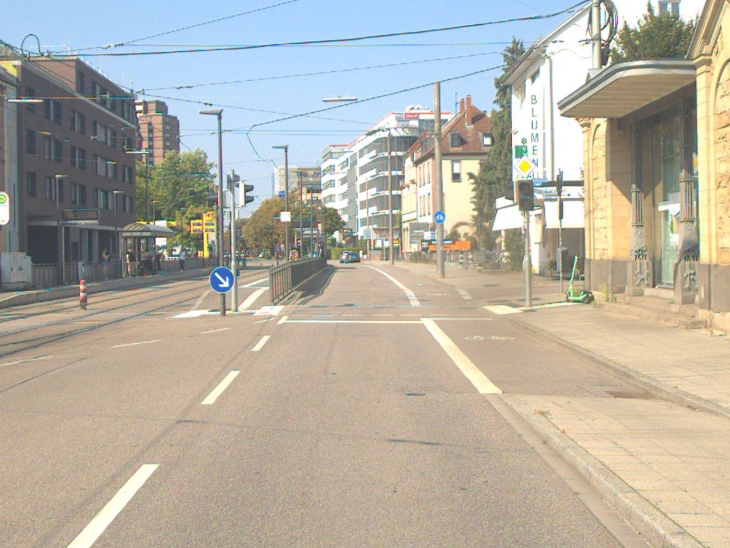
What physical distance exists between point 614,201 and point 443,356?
9762 millimetres

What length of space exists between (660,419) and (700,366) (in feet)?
13.8

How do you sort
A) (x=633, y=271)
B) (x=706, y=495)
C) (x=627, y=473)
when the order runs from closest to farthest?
(x=706, y=495), (x=627, y=473), (x=633, y=271)

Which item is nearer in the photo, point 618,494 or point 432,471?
point 618,494

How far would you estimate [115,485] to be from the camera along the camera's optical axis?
724 cm

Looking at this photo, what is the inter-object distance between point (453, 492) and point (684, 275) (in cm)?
1383

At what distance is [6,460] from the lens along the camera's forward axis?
827 centimetres

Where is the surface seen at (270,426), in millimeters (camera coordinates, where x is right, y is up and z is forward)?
(-846, -1295, 9699)

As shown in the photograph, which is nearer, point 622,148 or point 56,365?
point 56,365

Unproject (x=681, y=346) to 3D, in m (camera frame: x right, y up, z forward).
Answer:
(4.76, -1.04, 16.33)

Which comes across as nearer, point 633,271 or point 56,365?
point 56,365

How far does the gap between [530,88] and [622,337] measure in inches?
1456

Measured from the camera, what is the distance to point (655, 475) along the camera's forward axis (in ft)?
23.7

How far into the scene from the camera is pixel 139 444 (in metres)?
8.85

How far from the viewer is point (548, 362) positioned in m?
15.9

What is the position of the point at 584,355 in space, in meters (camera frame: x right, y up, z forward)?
(3.27, -1.16, 16.23)

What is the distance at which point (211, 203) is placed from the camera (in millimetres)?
25712

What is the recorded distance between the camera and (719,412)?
10.3m

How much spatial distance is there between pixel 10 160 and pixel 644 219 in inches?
2287

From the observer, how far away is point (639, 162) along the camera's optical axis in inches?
917

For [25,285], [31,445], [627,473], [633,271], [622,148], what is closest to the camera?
[627,473]

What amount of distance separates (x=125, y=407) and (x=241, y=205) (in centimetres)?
1667

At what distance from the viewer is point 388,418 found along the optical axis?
33.7 ft
